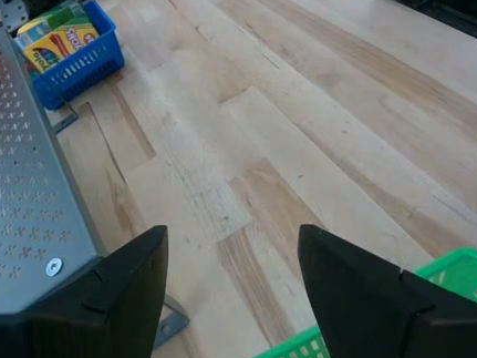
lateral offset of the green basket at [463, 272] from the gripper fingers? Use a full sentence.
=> Measured left/right from the fingertips, the green basket at [463, 272] sits 5in to the right.
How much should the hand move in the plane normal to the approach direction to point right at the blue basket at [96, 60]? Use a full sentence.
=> To line the gripper up with the blue basket at [96, 60], it should move 6in to the left and 1in up.
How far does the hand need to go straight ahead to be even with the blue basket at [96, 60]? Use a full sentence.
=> The fingertips would draw level with the blue basket at [96, 60] after a forward move of 16in.
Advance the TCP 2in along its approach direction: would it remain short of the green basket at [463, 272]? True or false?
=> true
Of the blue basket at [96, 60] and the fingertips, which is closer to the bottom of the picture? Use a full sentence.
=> The fingertips are nearer the bottom of the picture than the blue basket at [96, 60].
